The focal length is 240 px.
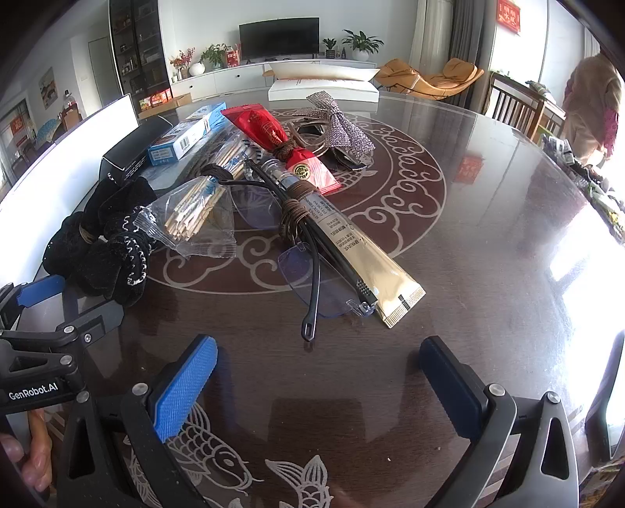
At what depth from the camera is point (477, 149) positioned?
276 mm

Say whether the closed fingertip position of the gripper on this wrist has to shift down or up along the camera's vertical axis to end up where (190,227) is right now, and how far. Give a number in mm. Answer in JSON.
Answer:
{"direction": "up", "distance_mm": 61}

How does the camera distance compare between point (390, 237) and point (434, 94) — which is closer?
point (390, 237)

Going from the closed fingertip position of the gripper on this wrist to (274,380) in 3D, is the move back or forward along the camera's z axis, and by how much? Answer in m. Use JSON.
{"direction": "back", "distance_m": 0.021}

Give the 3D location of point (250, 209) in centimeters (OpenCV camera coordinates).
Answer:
(-4.4, -4.0, 15.5)

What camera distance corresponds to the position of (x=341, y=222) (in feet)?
0.393

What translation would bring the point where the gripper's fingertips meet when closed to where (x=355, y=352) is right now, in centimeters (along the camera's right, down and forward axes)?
(1.9, 0.6, -1.2)

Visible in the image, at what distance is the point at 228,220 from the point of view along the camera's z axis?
0.458 ft

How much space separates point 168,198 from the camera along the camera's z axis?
0.403ft

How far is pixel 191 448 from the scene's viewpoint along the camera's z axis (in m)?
0.081

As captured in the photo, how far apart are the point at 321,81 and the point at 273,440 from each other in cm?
54.6

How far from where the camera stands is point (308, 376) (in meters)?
0.110

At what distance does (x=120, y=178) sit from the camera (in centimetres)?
15.2

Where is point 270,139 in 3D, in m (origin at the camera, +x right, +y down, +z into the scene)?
(-0.033, -0.094, 0.155)

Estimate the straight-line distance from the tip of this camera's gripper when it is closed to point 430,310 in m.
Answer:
0.068

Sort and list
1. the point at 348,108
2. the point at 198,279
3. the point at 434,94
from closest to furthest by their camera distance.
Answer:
the point at 198,279 < the point at 348,108 < the point at 434,94

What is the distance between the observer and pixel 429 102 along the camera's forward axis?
1.381 feet

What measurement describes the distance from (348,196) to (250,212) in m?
0.079

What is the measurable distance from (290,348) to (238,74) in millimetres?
3124

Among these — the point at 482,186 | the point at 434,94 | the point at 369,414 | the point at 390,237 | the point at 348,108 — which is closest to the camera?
the point at 369,414

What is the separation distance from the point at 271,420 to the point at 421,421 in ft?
0.236

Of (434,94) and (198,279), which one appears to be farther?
(434,94)

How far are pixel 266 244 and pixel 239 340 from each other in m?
0.063

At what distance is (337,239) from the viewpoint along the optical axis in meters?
0.115

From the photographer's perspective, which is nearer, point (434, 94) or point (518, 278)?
point (518, 278)

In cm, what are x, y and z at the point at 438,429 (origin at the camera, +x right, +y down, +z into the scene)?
(6.0, 7.9, 8.8)

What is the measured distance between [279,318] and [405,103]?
496 mm
